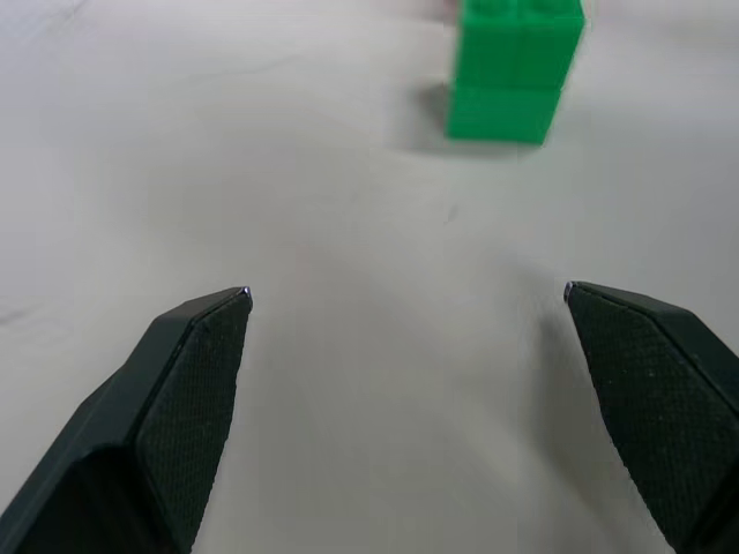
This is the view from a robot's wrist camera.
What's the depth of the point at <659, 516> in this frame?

7.0 centimeters.

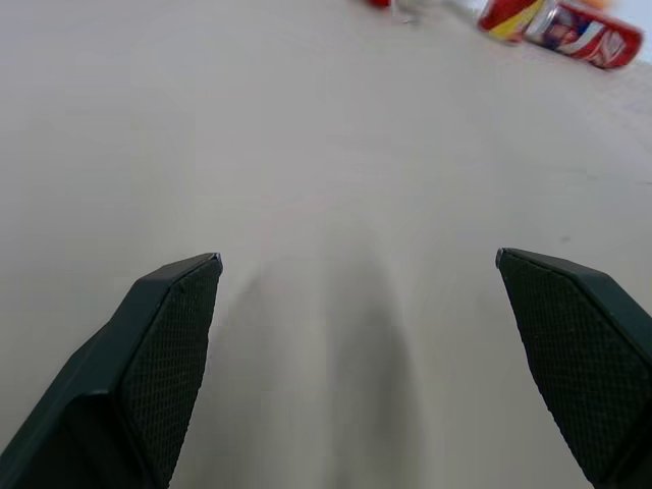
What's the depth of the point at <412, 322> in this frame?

13.9 centimeters.

